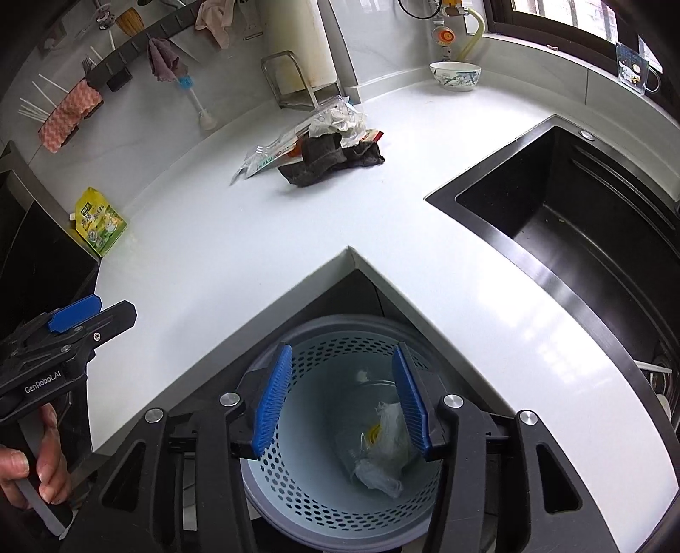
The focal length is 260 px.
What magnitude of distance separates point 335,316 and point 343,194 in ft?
0.461

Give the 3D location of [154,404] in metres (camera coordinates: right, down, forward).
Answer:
(-0.214, 0.131, 0.220)

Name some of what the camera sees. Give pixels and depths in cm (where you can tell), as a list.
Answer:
- dark sink (565, 238)
- patterned bowl (455, 75)
- perforated blue bin (306, 481): 29.4 cm
- crumpled clear bag (385, 451)

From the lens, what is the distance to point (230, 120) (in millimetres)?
545

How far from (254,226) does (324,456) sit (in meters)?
0.377

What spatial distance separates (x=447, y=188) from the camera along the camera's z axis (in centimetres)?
25.4

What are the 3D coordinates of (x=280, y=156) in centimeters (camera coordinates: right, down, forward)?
(-9.4, -20.4, 35.6)

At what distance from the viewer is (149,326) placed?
10.87 inches

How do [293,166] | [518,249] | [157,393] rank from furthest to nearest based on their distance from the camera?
[293,166]
[157,393]
[518,249]

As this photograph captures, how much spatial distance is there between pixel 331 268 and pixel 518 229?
1.312 ft

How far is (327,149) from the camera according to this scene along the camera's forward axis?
0.938 feet

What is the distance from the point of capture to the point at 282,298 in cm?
24.2

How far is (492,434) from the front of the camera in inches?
2.47

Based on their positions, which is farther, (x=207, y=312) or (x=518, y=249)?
(x=207, y=312)

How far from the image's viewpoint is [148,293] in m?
0.312

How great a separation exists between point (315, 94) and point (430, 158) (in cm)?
33.6

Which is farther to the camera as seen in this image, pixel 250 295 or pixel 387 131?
pixel 387 131

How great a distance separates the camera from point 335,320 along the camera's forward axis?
27.9cm
